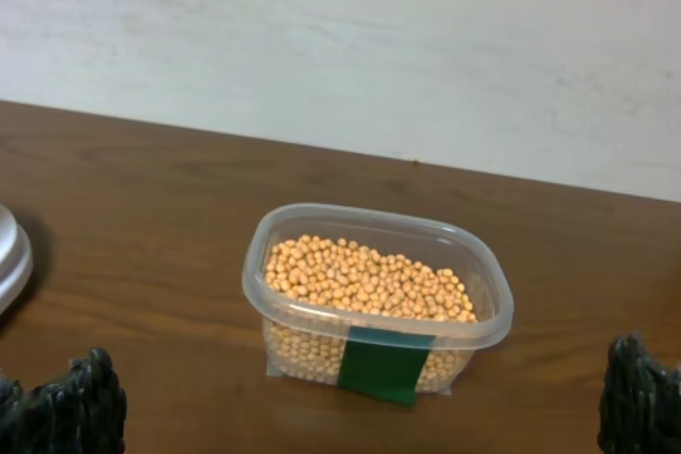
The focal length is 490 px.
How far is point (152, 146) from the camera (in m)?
0.542
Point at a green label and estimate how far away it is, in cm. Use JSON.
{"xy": [380, 369], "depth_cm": 27.6}
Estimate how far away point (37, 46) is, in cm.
54.4
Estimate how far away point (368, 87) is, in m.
0.569
